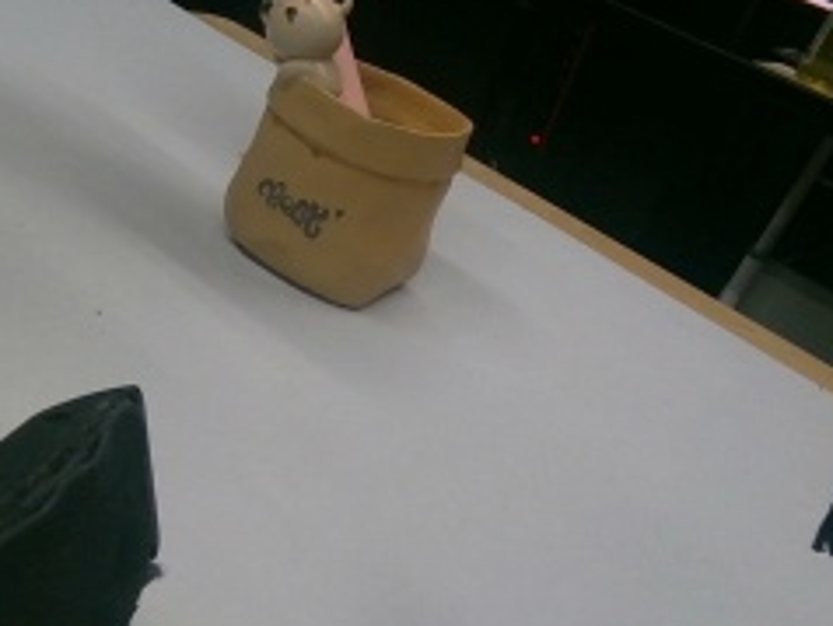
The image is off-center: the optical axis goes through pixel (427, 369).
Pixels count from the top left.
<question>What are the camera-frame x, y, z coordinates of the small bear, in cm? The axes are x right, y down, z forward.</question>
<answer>(-4.3, -12.2, 26.3)</answer>
